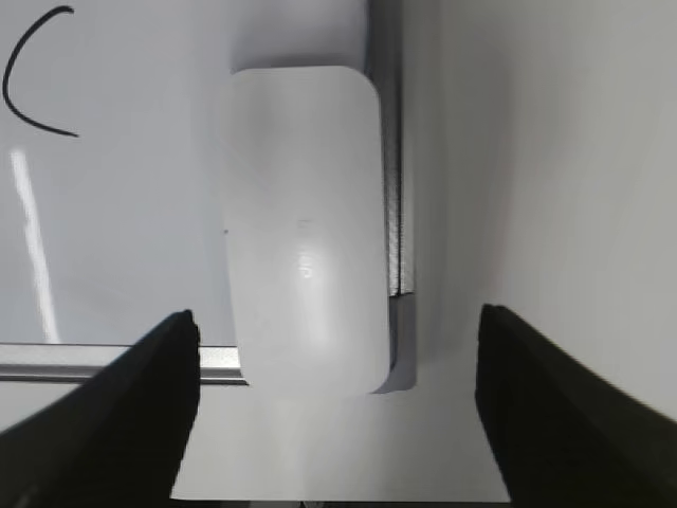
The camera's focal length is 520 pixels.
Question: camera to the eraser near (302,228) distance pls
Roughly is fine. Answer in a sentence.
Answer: I'd say 8 inches.

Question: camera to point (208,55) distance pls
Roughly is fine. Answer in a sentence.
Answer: I'd say 9 inches.

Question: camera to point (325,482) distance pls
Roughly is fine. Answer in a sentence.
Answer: I'd say 11 inches.

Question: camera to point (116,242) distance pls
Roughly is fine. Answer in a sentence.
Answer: I'd say 9 inches.

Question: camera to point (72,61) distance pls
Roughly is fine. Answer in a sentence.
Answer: I'd say 9 inches.

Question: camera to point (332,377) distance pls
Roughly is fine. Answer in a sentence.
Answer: I'd say 9 inches.

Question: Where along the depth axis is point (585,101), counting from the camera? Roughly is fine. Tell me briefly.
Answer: Around 9 inches.

